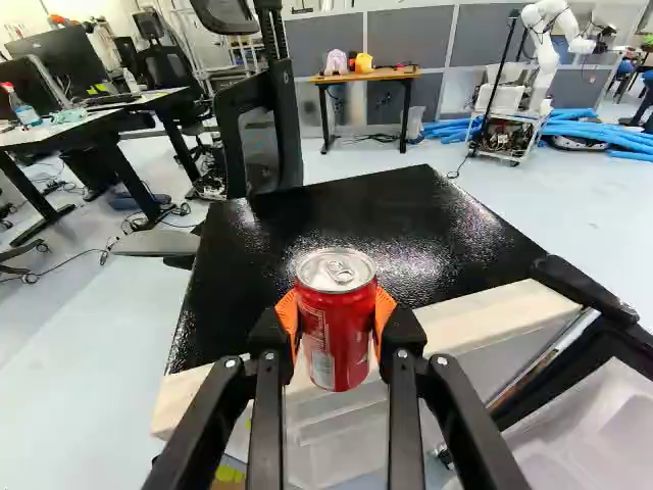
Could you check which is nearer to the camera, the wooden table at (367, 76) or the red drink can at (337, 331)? The red drink can.
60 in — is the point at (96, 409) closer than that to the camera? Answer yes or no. Yes.
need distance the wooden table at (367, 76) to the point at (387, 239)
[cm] Approx. 245.0 cm.
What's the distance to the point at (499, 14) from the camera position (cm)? Approx. 212.2 cm.
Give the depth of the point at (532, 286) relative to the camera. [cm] Approx. 27.8 cm.
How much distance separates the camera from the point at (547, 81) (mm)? Approx. 1940 mm.
